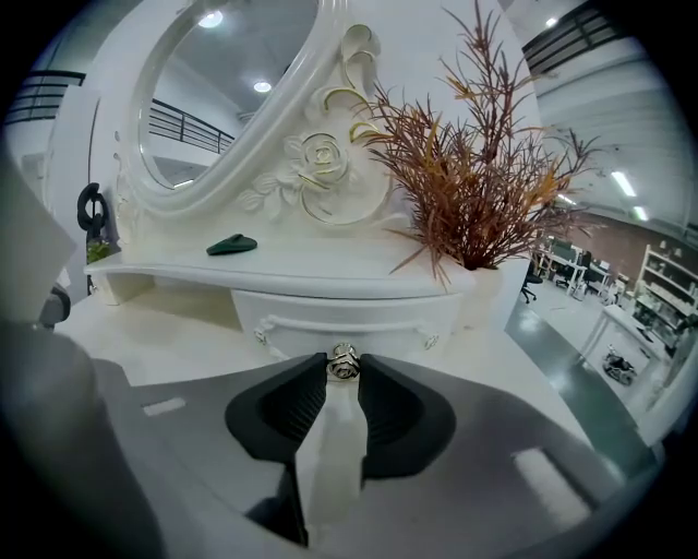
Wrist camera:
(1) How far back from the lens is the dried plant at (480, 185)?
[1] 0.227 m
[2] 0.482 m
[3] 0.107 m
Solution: 3
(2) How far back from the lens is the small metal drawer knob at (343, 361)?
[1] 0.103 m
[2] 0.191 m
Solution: 1
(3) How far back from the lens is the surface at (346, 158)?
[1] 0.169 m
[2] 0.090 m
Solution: 1
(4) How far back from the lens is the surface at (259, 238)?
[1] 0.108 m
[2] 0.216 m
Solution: 2
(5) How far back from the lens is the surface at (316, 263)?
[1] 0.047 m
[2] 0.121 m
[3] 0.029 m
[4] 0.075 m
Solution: 2
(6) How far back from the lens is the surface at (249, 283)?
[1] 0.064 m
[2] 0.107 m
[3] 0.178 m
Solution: 2
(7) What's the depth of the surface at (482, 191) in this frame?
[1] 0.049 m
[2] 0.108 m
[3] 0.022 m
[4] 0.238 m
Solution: 2
